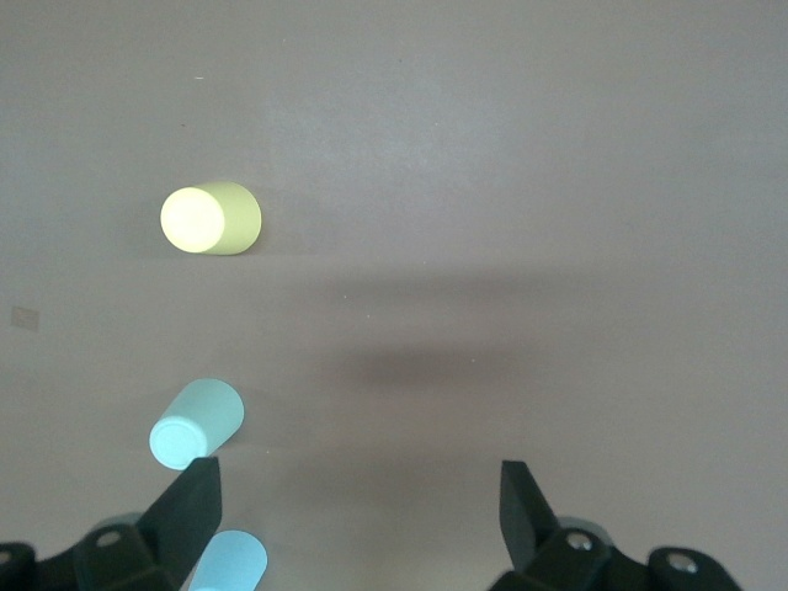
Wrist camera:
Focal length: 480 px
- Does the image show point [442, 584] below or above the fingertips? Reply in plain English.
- In the image, point [442, 584] is below the fingertips.
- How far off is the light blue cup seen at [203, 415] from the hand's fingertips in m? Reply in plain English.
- Distance from the fingertips to the light blue cup seen at [203, 415]: 0.358 m.
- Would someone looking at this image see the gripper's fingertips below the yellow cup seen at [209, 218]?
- Yes.
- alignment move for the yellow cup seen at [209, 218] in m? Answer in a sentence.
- The horizontal and vertical correction to target the yellow cup seen at [209, 218] is 0.149 m to the left and 0.099 m up.
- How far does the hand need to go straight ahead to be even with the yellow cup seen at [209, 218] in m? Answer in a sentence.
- The along-axis distance from the fingertips to the yellow cup seen at [209, 218] works out to 0.262 m.
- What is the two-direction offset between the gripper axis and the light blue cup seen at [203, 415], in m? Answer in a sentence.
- The sideways and vertical offset from the gripper's axis to the light blue cup seen at [203, 415] is 0.177 m to the left and 0.092 m down.
